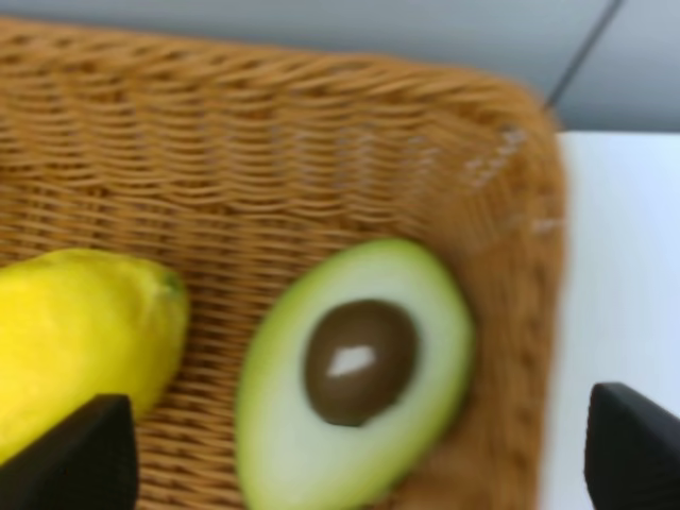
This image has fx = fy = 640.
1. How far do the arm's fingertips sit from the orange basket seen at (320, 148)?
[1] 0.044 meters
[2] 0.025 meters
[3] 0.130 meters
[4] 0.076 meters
3
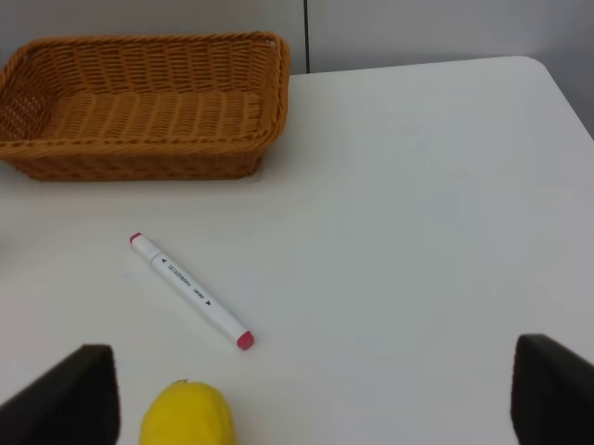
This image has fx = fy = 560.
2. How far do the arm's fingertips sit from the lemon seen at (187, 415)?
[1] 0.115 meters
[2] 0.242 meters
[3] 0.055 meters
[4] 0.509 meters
2
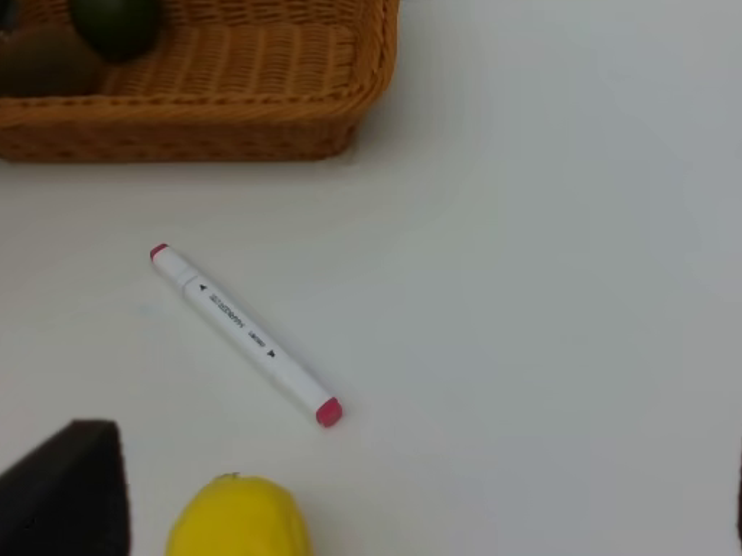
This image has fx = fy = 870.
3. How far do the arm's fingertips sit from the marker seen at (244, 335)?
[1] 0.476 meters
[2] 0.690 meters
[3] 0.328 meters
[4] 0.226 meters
3
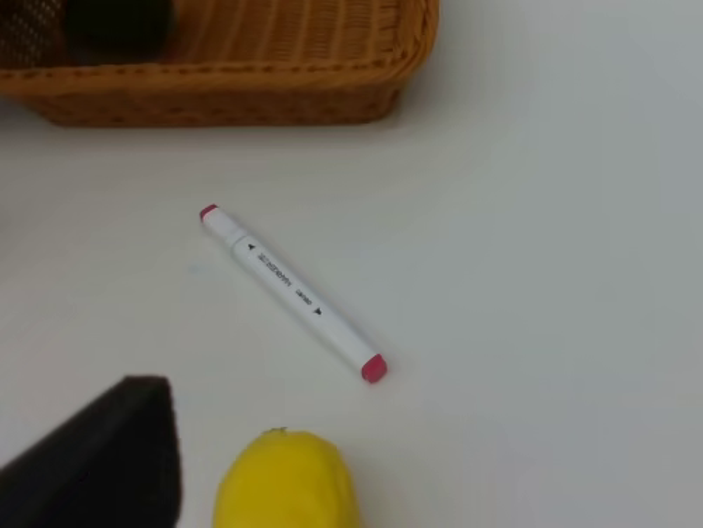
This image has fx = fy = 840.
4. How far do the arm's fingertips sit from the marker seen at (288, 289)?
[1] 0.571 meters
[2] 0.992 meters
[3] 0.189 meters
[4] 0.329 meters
4
